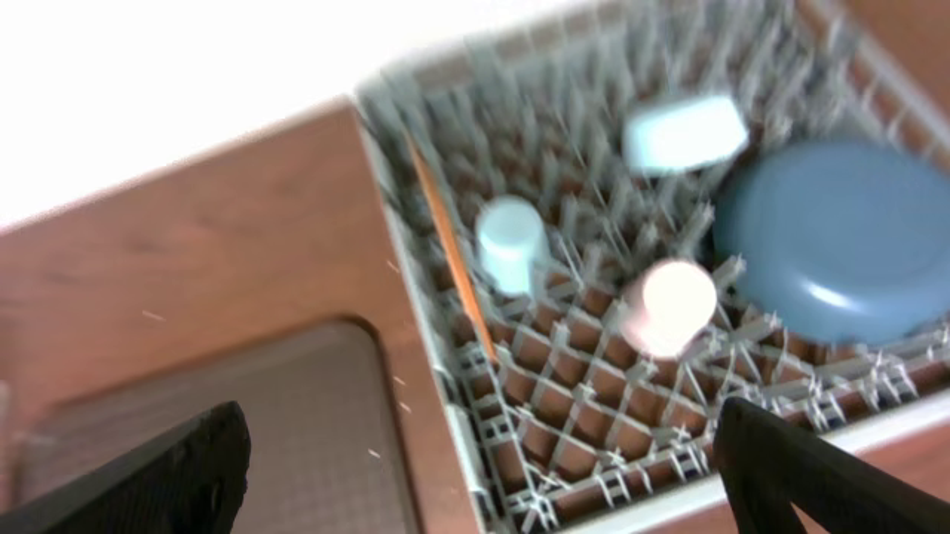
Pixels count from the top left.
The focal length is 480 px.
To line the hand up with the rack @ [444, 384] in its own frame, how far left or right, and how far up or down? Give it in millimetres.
In the tool frame, pointing the fingers straight at the rack @ [444, 384] calls for a shift of 23 millimetres to the left and 180 millimetres down.

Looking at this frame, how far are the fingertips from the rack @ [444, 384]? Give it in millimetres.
Around 304 millimetres, I'd say.

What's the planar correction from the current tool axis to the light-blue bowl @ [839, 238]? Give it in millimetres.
You'd move 298 millimetres to the right and 70 millimetres down.

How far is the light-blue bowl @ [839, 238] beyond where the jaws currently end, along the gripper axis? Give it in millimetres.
Approximately 293 millimetres.

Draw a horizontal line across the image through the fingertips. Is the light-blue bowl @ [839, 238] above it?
Yes.

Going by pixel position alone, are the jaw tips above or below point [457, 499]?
The jaw tips appear above point [457, 499] in the image.

